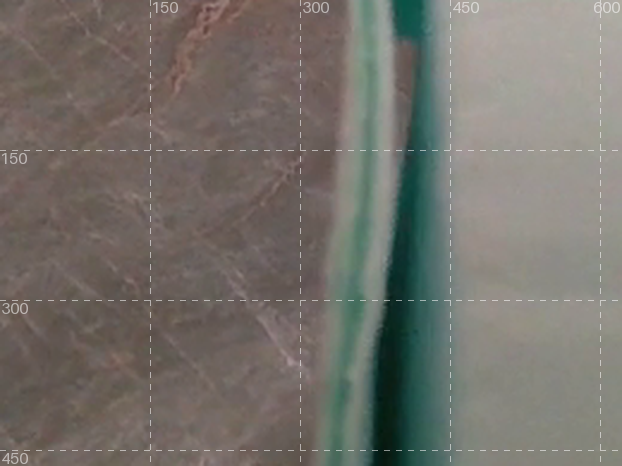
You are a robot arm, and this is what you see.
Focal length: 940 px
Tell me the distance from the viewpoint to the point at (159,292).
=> Approximately 13.9 centimeters
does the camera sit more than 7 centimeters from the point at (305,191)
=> Yes
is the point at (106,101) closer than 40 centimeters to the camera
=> Yes
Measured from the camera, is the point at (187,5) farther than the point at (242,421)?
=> Yes
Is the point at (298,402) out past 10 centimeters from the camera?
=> Yes
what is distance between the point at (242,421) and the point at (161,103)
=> Approximately 5.2 centimeters
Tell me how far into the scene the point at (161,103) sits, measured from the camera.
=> Approximately 15.1 centimeters
